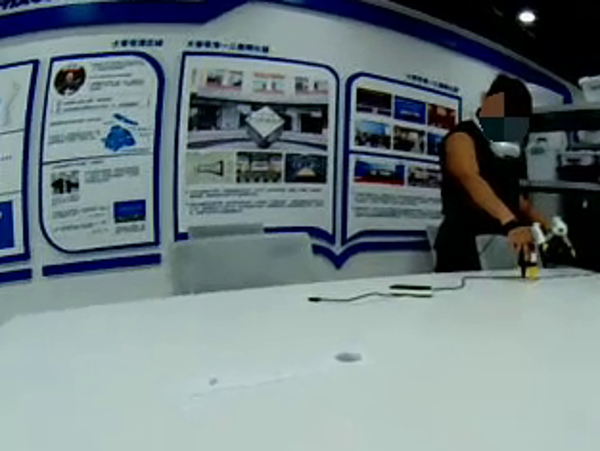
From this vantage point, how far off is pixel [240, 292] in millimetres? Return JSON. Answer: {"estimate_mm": 1095}
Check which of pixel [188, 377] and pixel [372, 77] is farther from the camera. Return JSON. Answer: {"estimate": "pixel [372, 77]"}
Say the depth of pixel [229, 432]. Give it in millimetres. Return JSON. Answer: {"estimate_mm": 383}
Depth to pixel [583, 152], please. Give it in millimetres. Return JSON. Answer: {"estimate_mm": 2156}
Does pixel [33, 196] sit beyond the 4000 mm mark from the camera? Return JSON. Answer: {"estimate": false}
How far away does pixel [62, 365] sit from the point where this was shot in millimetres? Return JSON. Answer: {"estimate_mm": 564}
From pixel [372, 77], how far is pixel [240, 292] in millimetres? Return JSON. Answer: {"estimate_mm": 1901}
